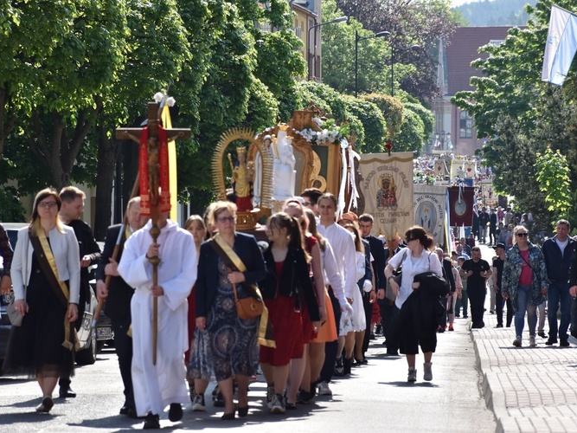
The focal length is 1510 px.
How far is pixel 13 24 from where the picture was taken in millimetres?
24183

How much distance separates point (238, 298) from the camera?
11.3 meters

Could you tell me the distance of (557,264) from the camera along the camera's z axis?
2124 centimetres

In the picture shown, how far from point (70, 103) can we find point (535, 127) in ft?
117

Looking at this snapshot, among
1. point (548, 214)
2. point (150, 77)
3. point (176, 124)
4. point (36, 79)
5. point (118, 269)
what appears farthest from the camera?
point (548, 214)

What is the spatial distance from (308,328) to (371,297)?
4.56 meters

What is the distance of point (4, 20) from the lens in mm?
23121

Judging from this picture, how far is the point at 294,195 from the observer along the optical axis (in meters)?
20.0

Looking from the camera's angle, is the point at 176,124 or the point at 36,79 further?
the point at 176,124

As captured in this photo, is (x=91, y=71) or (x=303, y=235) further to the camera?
(x=91, y=71)

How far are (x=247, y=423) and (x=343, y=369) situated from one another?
5.01 meters

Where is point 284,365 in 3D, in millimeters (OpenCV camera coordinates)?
(-34, 1158, 11805)

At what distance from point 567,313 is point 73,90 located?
10199 mm

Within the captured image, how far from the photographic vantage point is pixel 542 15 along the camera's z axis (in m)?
56.6

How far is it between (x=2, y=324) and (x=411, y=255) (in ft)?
14.2

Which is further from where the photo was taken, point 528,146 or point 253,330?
point 528,146

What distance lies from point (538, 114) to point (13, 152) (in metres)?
22.7

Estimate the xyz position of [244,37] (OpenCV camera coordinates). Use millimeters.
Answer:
(-1278, -5175, 43803)

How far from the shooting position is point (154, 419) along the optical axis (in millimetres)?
10727

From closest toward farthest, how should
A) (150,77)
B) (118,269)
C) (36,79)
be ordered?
(118,269) → (36,79) → (150,77)

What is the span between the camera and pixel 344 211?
22.4 m

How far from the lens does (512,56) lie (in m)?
62.4

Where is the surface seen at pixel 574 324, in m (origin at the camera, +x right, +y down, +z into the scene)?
(4.19, 1.57, 22.14)
